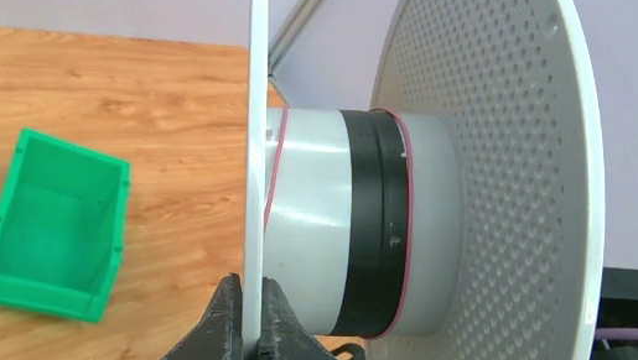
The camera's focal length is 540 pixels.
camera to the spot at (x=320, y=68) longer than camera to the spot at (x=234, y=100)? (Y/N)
Y

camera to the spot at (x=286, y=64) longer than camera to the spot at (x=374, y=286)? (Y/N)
Y

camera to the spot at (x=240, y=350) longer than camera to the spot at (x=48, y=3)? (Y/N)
N

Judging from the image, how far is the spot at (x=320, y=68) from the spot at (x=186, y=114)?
around 33.9 cm

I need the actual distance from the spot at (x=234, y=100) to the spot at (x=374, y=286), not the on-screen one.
around 81.3 cm

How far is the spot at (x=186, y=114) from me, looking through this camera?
around 83.4 cm

